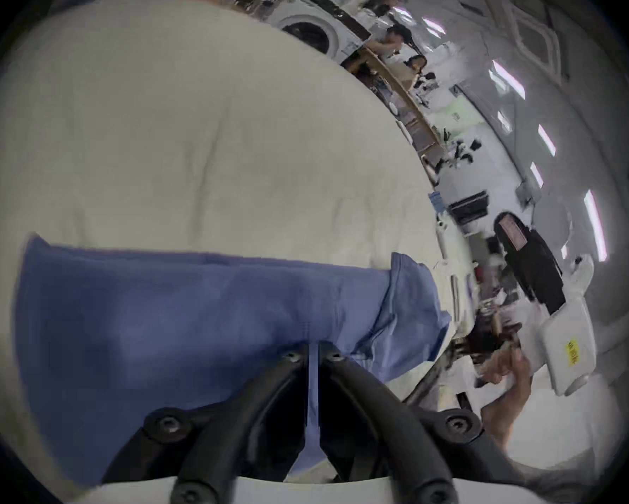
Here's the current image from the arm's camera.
**Question:** How much farther away does the spot at pixel (275, 324) sit than the spot at pixel (177, 318) in centimetres? Answer in a sentence.
**Answer:** The spot at pixel (275, 324) is farther from the camera than the spot at pixel (177, 318) by 2.7 cm.

**Question:** Range to the spot at pixel (372, 249) in centimetres? Answer in a sentence.
**Answer:** The depth of the spot at pixel (372, 249) is 25.4 cm.

**Question:** Where along the depth axis is the spot at pixel (312, 98), counting from the camera in centimetres? Answer in a sentence.
**Answer:** The depth of the spot at pixel (312, 98) is 29.2 cm.

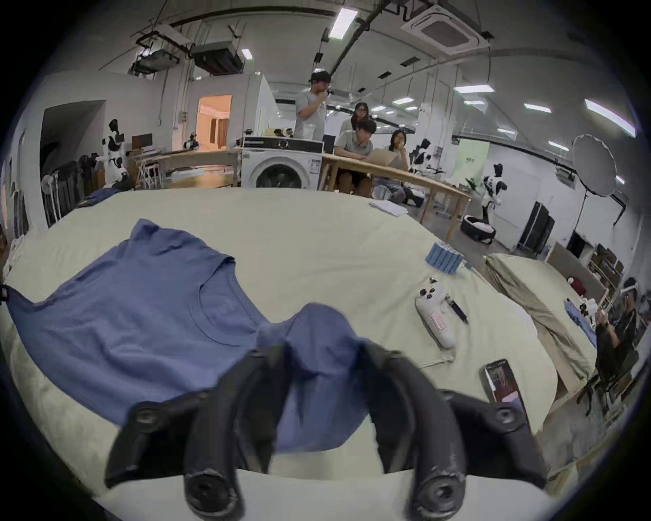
**Question:** Range to the spot at pixel (393, 345) in centimetres? Answer in a sentence.
**Answer:** The depth of the spot at pixel (393, 345) is 25.1 cm.

**Question:** Where along the depth axis is the spot at pixel (436, 287), counting from the camera in centimetres? Answer in a sentence.
**Answer:** The depth of the spot at pixel (436, 287) is 31.9 cm.

